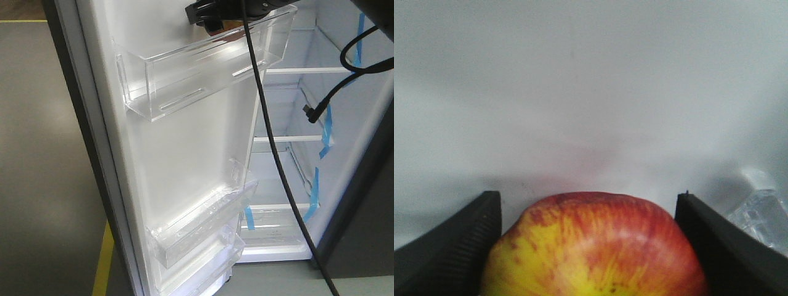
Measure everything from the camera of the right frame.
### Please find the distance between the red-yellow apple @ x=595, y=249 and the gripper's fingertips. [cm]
About 3.4 cm straight-line.

